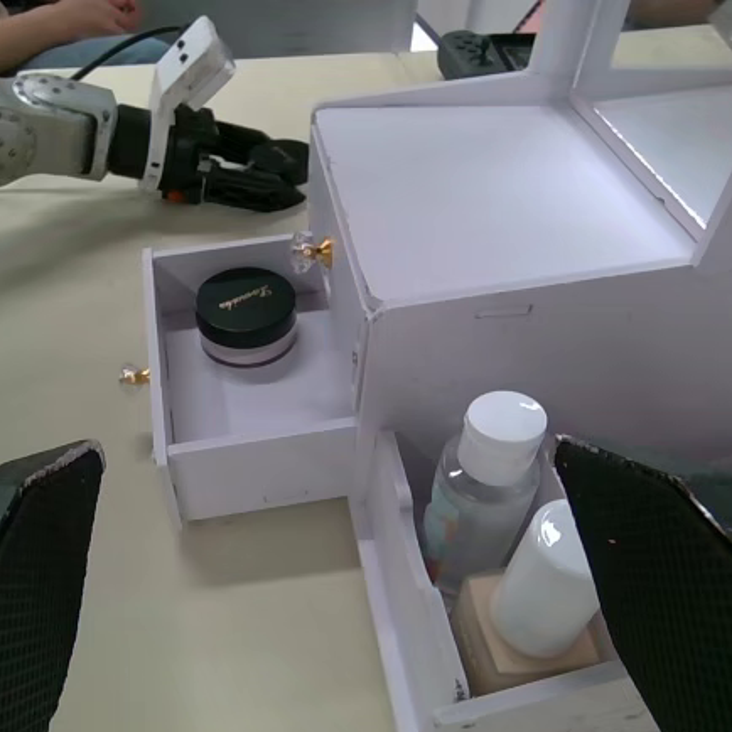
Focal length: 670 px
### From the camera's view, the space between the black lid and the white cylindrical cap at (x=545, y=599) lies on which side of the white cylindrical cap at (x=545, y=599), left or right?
left

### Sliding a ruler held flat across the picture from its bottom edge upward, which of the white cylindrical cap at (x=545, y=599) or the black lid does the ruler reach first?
the white cylindrical cap

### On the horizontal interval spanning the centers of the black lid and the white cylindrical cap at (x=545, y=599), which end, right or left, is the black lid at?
left

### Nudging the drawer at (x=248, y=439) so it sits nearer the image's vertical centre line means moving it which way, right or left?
right

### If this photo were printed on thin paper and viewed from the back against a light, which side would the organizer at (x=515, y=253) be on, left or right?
left

